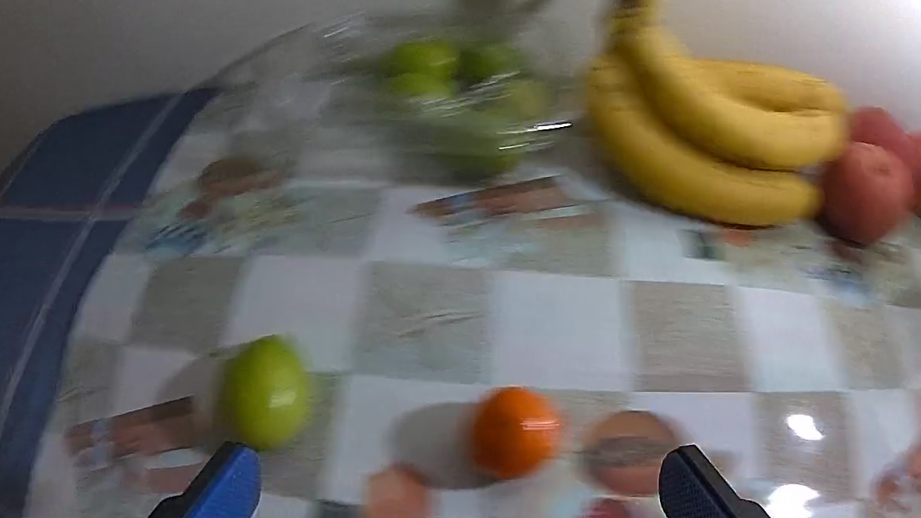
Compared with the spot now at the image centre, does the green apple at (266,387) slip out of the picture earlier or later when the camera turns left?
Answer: later
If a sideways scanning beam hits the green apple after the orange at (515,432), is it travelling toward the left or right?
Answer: left
